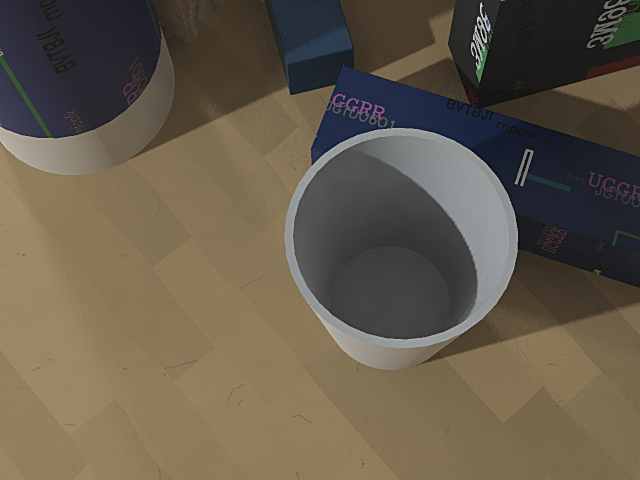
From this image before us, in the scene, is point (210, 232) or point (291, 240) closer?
point (291, 240)

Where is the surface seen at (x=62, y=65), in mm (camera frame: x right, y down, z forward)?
(-94, -64, 389)

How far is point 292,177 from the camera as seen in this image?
0.475 meters

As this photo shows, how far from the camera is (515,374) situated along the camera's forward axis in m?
0.444

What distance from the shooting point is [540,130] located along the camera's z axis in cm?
43.8

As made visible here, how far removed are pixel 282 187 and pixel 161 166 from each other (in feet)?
0.183

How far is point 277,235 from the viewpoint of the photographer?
46.6 cm

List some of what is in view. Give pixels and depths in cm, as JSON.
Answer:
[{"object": "cup", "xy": [400, 244], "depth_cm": 45.7}]

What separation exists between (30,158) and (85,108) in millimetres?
59

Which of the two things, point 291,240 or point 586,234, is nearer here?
point 291,240

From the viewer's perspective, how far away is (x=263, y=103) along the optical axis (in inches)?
19.18

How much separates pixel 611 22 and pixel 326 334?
0.176m

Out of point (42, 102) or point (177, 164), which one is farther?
point (177, 164)

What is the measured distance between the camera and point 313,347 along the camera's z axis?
0.449m

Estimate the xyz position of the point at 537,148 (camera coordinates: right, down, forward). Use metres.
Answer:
(0.089, -0.038, 0.436)

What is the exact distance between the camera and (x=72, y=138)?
0.442 metres

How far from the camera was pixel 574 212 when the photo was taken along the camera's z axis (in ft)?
1.398

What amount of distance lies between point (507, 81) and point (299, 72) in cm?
9.1
